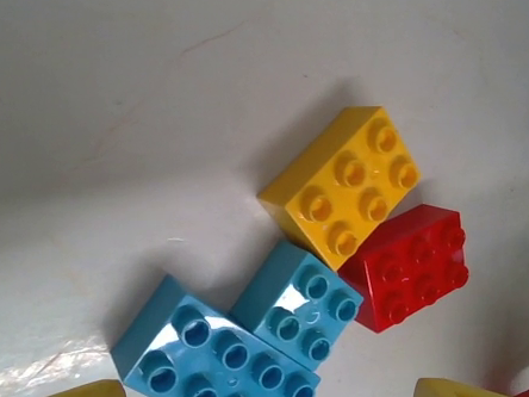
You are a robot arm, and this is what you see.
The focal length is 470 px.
A gripper closing on the small blue brick located at <297, 304> needs an opening of about 36 millimetres.
The yellow brick located at <344, 185> lies at roughly 150 millimetres from the camera.
In the real scene, the larger blue brick located at <182, 354> and the yellow brick located at <344, 185> are separated by 73 millimetres, point to point.
From the lens, the small blue brick located at <297, 304> is about 155 millimetres away.
The camera sees the larger blue brick located at <182, 354> at a depth of 140 millimetres.
